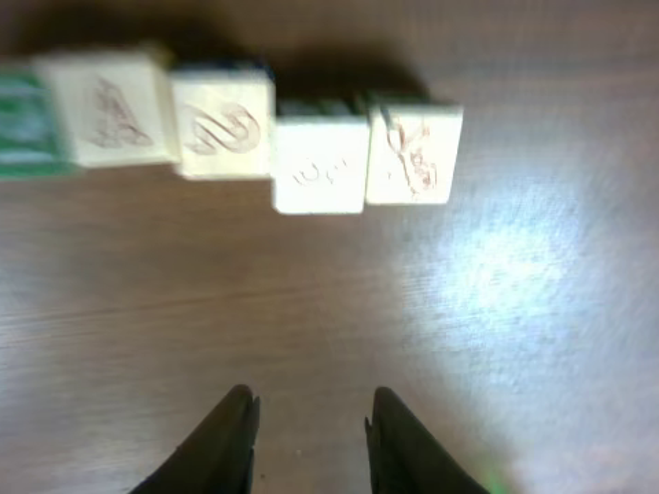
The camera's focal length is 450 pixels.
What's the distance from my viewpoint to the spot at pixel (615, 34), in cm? 16.9 centimeters or so.
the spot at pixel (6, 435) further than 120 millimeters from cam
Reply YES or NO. YES.
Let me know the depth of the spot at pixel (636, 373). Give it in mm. Maybe 262 millimeters.
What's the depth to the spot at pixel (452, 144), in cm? Somewhere near 15.2 centimeters.
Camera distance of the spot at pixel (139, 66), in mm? Around 126 millimeters.
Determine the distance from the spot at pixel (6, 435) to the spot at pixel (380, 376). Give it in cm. approx 19.9 centimeters
